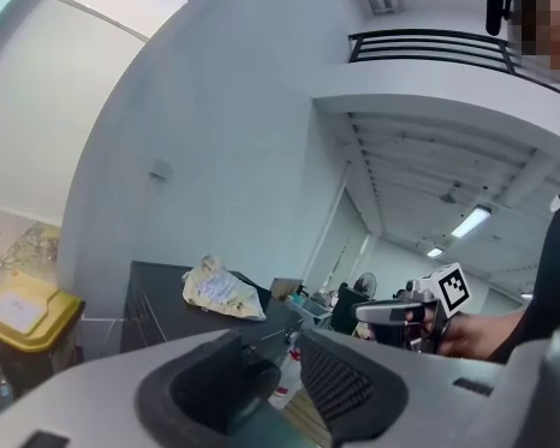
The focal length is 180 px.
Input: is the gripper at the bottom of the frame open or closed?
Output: Open
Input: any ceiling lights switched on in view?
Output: Yes, there are lit strip lights on the ceiling at the right.
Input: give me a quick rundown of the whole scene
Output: Wide-angle view inside a white-walled room with a high ceiling, strip lights and a railed upper level. A crumpled pale cloth with yellowish markings sits on a dark surface near the middle, and there's something yellow at the left edge. On the right, a person's hand holds a device with a black-and-white square marker, and the camera's own gripper jaws fill the bottom.
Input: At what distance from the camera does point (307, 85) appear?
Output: From the look of it, point (307, 85) is 1388 millimeters from the camera.
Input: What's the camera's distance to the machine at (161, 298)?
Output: The depth of the machine at (161, 298) is 446 millimeters.
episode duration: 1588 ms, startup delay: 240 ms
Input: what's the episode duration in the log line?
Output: The episode duration is 1588 ms.
